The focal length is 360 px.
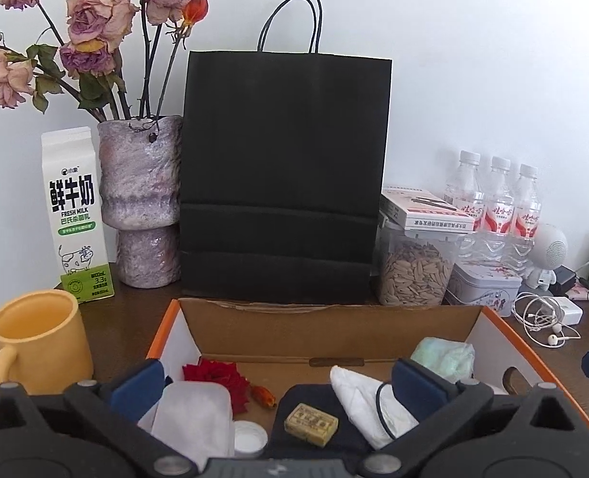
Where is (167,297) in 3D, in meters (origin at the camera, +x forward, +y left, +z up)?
(0.466, 0.174, -0.078)

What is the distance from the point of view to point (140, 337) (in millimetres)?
371

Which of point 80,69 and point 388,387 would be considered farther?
point 80,69

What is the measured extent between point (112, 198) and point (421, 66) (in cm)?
48.7

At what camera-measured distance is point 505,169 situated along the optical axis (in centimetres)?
50.4

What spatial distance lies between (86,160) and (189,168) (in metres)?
0.135

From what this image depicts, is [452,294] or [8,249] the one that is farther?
[8,249]

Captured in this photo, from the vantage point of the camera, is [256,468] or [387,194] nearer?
[256,468]

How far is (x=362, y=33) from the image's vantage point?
0.472 metres

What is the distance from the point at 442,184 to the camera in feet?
1.787

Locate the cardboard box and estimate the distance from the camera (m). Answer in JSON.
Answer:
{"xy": [329, 332], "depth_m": 0.342}

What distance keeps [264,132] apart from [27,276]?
1.924ft

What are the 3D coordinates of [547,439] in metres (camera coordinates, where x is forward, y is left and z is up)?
(0.053, -0.055, -0.041)

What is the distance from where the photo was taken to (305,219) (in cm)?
45.1

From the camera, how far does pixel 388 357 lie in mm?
359

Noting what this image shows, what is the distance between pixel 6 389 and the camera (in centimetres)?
6.5

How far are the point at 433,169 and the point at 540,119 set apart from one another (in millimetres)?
245

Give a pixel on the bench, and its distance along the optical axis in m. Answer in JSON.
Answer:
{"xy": [122, 308], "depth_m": 0.428}

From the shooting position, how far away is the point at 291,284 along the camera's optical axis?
1.557 ft
